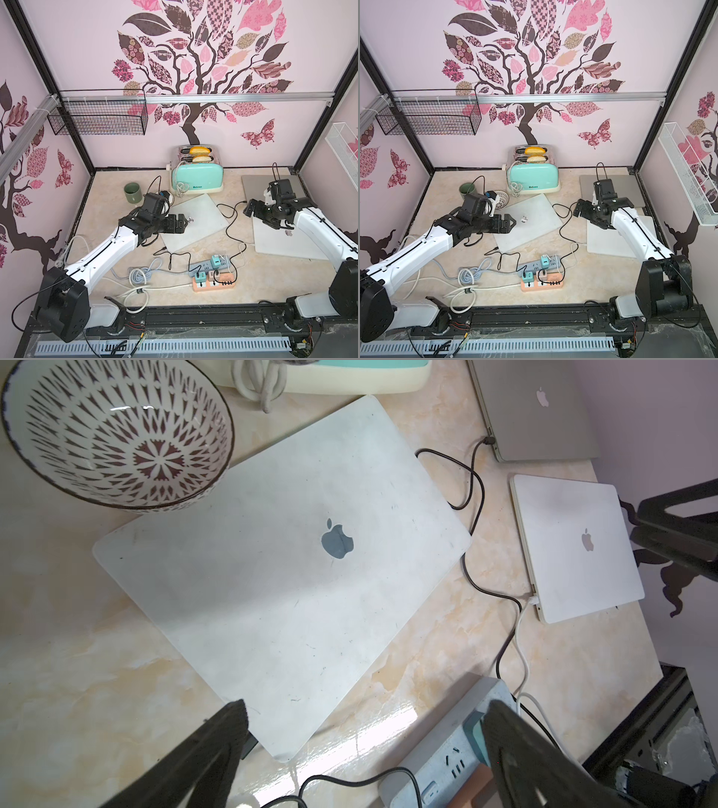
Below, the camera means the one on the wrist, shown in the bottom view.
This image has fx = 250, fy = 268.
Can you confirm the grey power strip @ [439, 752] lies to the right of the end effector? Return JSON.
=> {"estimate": true}
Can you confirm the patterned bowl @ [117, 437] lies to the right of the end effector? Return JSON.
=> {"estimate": false}
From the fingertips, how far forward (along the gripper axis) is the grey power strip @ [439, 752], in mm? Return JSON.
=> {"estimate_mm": 79}
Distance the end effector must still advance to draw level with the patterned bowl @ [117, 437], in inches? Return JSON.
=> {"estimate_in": 5.7}
